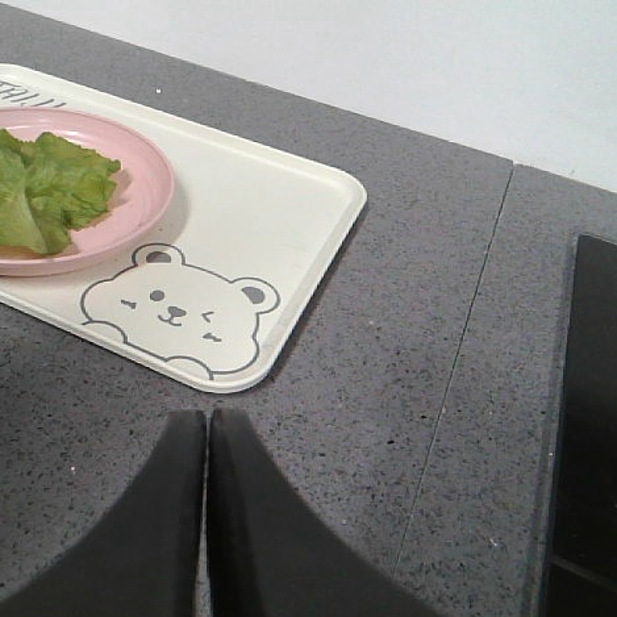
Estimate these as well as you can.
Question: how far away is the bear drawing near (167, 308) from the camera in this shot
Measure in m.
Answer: about 0.411 m

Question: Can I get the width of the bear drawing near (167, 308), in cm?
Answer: about 10.3 cm

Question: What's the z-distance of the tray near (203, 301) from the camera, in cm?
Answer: about 41.9 cm

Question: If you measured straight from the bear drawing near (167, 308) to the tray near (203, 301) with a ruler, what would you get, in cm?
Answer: about 2.4 cm

